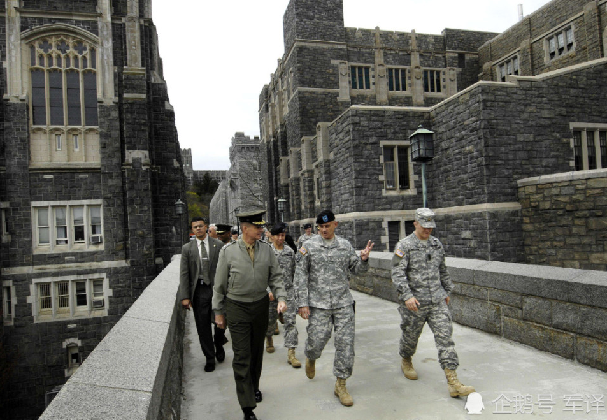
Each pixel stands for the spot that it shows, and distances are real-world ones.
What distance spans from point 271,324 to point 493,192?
1021cm

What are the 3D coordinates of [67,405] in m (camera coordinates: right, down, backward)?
(-1.11, 0.92, -1.93)

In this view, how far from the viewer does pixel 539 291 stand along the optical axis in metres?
4.94

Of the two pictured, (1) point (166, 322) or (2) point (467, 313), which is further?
(2) point (467, 313)

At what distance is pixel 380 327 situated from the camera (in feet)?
22.6

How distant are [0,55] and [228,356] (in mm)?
19796

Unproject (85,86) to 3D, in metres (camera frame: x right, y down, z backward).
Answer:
(-10.43, -5.89, -19.50)

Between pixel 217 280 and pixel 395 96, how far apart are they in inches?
1057

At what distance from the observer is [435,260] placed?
4.35m

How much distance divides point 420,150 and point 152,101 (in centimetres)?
1626

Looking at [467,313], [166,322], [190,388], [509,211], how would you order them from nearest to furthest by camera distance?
[166,322]
[190,388]
[467,313]
[509,211]

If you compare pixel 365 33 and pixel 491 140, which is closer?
pixel 491 140

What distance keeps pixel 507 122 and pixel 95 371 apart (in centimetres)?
1423

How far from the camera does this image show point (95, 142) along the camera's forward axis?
1949 cm

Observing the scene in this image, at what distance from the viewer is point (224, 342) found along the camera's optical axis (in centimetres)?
560

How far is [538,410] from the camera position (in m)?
3.61

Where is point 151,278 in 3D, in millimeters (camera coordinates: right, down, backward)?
(-7077, 3194, -19020)

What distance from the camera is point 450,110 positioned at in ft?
49.6

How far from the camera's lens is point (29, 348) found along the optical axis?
17919mm

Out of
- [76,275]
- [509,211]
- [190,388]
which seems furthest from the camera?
[76,275]

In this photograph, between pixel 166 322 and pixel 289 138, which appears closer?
pixel 166 322

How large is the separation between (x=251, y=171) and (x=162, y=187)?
35.0 m

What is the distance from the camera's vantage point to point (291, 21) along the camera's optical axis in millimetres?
27004
